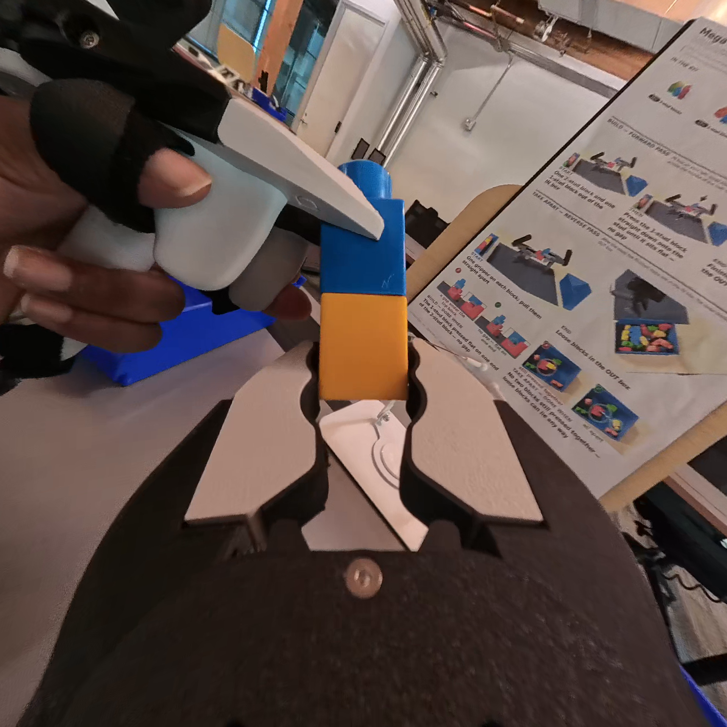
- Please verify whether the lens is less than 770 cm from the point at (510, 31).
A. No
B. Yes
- B.
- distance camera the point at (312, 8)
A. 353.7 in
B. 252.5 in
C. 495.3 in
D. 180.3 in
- D.
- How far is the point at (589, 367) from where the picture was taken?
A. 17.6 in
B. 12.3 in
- B.
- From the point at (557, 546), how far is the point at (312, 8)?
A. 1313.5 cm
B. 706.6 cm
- B.
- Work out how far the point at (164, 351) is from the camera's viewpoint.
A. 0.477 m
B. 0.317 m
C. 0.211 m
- B.
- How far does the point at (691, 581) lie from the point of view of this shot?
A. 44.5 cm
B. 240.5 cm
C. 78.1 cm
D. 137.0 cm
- B.
